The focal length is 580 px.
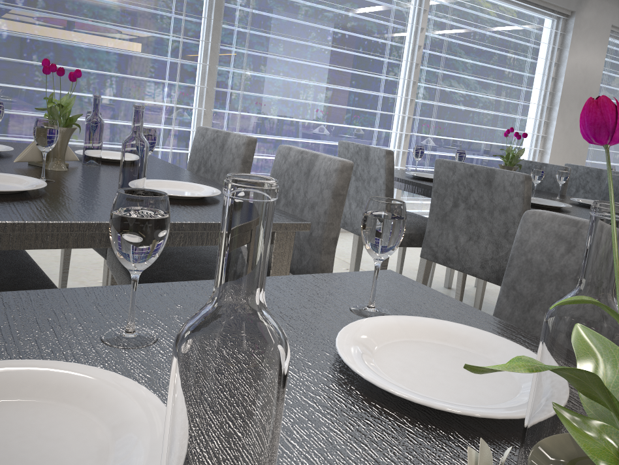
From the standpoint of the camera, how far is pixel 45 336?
0.53 meters

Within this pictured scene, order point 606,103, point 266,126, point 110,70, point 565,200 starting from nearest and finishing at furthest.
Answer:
point 606,103
point 565,200
point 110,70
point 266,126

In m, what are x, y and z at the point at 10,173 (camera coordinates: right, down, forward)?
(-0.69, -0.14, 1.34)

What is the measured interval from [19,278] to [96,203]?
8.9 inches

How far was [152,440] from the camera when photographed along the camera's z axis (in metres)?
0.38

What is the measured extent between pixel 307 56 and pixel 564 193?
2049mm

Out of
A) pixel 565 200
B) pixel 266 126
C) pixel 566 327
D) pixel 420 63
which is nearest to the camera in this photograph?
pixel 566 327

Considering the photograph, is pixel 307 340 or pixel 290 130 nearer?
pixel 307 340

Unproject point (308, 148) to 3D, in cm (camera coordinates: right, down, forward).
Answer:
(-1, -62, 426)

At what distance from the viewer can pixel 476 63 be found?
498 cm

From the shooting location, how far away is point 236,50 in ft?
12.3

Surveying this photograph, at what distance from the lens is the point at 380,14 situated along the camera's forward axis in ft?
14.1

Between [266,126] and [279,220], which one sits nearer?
[279,220]

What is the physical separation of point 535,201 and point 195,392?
218cm

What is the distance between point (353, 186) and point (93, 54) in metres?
1.88

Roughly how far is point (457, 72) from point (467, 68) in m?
0.13

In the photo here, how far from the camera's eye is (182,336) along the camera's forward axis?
0.25 meters

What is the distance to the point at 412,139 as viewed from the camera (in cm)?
479

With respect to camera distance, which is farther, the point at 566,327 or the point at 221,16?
the point at 221,16

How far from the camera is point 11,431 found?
384mm

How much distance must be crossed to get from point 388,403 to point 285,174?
45.6 inches

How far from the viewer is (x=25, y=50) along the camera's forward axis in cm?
311

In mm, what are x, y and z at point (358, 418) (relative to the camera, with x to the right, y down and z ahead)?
(38, 144, 461)
